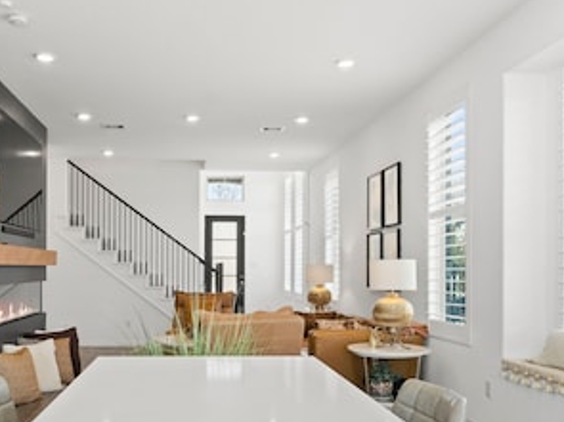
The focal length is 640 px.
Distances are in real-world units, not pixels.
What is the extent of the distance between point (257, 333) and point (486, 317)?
1614 mm

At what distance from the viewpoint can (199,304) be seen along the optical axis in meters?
8.00

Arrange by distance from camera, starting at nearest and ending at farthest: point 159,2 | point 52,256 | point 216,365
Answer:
1. point 216,365
2. point 159,2
3. point 52,256

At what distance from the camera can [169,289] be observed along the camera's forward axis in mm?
9610

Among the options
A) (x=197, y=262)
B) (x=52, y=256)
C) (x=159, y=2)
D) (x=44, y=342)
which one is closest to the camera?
(x=159, y=2)

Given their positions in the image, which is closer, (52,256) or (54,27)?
(54,27)

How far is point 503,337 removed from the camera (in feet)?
14.1

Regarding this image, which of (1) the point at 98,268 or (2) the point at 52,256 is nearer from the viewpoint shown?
(2) the point at 52,256

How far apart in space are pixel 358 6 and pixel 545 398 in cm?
261

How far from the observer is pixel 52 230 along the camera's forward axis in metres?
9.17

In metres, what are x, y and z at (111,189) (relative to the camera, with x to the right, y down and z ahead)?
(-2.82, -0.34, 10.39)

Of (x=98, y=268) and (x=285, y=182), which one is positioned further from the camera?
(x=285, y=182)

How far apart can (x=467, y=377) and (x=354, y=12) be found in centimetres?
272

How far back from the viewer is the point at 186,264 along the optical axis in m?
10.5

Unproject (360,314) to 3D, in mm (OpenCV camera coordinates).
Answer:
(917, 1250, 7779)

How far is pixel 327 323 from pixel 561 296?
2551 millimetres

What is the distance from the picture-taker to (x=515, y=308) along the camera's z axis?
4.30 meters

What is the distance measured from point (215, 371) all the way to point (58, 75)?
420 centimetres

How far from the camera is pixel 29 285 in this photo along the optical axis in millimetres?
7206

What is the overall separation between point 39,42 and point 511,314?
3.75 metres

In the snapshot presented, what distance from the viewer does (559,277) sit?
4246mm

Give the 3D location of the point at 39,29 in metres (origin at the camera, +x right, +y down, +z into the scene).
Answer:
(-1.66, -1.24, 4.32)

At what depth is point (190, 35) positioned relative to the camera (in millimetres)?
4548
